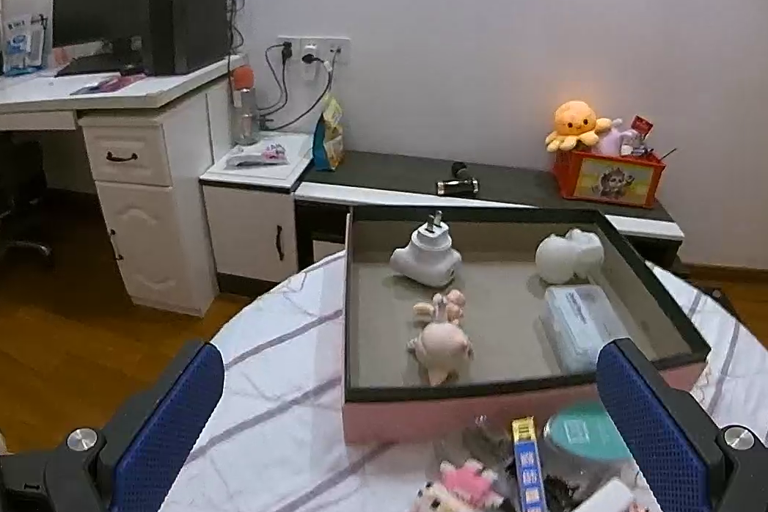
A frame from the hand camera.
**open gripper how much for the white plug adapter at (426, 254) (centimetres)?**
Around 5.6 centimetres, I'd say.

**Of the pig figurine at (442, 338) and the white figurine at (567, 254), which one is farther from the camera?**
Looks like the white figurine.

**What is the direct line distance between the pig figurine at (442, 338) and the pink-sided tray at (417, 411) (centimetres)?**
That's roughly 6.8 centimetres.

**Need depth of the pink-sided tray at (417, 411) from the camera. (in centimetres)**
Roughly 26.6 centimetres from the viewpoint.

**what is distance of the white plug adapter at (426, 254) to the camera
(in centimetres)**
Looks like 42.1 centimetres.

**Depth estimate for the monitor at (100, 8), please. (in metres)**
About 1.219 metres.

